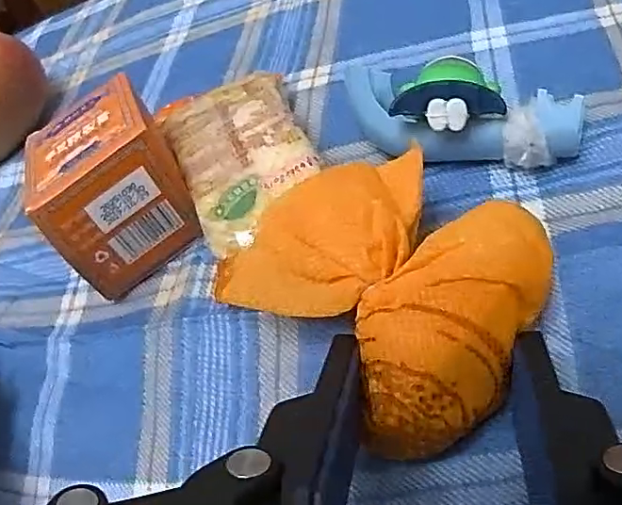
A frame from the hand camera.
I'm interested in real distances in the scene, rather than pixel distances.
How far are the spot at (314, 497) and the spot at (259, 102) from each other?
Around 138mm, point to point.
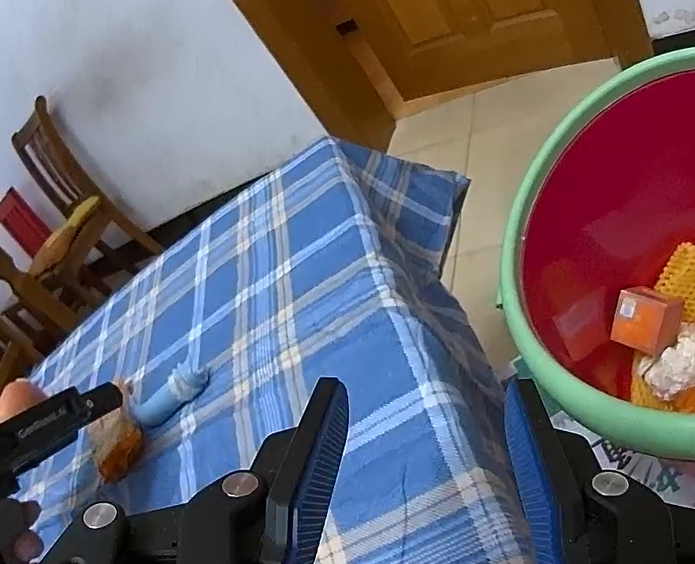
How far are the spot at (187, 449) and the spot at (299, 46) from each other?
Around 1266mm, point to point.
